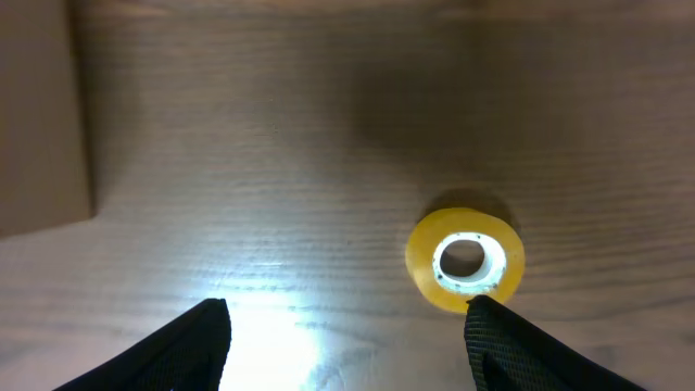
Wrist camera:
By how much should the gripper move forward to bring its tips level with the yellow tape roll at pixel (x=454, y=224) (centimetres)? 8.6 centimetres ahead.
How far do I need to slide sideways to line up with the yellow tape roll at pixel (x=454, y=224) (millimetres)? It's 56 millimetres right.
